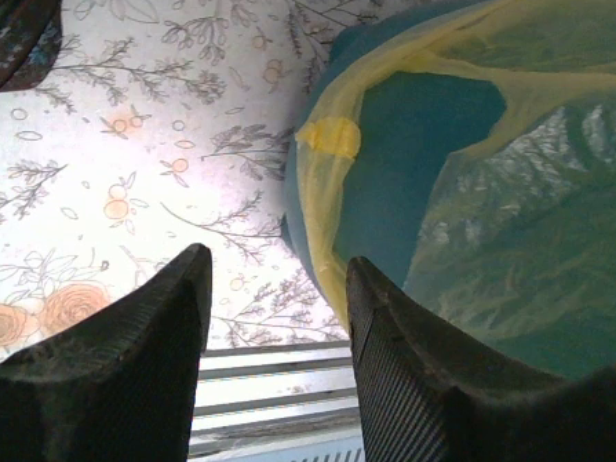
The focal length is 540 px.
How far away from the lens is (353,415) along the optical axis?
0.449 meters

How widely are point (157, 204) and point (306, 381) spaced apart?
18.8 cm

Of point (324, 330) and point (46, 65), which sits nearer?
point (46, 65)

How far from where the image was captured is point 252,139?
1.036ft

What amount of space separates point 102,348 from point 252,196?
0.832ft

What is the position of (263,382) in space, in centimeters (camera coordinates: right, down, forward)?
(-3.2, 11.0, 39.3)

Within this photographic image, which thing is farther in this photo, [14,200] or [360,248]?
[14,200]

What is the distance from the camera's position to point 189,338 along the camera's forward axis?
0.117m

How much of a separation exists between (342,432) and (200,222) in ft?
0.770

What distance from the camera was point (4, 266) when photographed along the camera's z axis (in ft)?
0.903

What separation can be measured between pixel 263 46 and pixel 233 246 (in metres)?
0.123

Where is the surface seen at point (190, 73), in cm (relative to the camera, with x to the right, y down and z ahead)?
(-6.3, -8.5, 28.3)

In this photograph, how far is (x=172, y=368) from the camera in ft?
0.327

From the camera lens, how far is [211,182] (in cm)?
31.3

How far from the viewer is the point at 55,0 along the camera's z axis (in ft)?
0.736

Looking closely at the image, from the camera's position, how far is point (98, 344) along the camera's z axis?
82mm

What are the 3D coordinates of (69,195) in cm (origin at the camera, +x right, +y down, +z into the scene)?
(-12.6, -1.9, 27.7)

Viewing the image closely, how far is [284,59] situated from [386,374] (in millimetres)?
247

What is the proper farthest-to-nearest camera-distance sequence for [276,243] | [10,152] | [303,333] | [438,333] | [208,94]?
[303,333] → [276,243] → [208,94] → [10,152] → [438,333]

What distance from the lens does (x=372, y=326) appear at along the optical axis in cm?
10.4

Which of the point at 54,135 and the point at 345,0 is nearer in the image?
the point at 54,135

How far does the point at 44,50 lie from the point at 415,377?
0.759ft

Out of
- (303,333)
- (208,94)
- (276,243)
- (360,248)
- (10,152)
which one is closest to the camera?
(360,248)
